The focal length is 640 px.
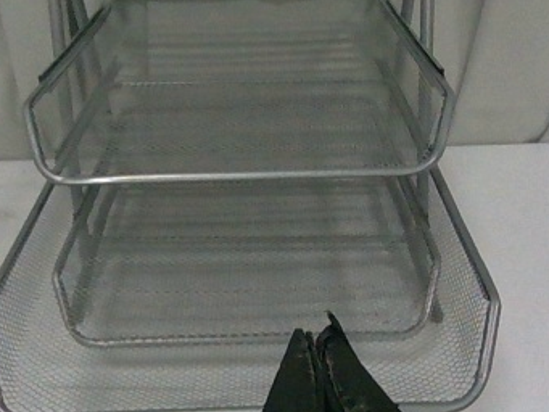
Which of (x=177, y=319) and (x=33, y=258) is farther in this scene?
(x=177, y=319)

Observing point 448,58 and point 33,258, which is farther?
point 448,58

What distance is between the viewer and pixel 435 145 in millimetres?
380

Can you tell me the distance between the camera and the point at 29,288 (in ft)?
1.222

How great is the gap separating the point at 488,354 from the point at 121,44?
486 mm

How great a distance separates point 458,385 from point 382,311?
189 mm

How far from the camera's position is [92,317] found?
19.55 inches

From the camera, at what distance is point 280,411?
0.258 feet

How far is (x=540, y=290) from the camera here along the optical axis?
1.741 ft

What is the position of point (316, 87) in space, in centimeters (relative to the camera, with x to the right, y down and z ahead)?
(4.3, -12.4, 67.6)

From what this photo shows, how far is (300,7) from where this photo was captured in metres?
0.633

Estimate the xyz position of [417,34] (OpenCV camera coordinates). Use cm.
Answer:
(13.8, -16.6, 62.6)

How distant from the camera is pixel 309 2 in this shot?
62.9 cm

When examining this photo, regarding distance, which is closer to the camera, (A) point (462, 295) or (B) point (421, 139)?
(A) point (462, 295)

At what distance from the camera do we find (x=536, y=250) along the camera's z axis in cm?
57.7

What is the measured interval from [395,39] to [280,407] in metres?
0.567

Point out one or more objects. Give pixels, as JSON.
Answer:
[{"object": "rack", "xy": [235, 173]}]

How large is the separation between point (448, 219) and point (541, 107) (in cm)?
37.3
